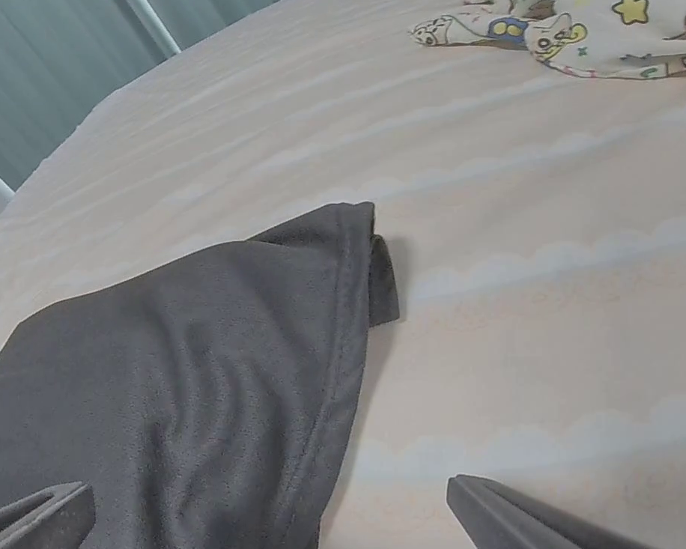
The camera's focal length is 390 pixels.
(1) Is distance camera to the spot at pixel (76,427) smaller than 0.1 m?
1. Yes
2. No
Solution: 2
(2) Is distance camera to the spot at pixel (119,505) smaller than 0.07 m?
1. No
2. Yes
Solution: 1
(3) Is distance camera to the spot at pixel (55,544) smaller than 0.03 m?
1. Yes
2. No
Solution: 2
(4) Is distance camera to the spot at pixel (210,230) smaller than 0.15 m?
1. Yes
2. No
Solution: 2
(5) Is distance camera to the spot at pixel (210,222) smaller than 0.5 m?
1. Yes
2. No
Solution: 1
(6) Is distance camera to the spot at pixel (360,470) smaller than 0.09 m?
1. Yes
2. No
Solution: 2
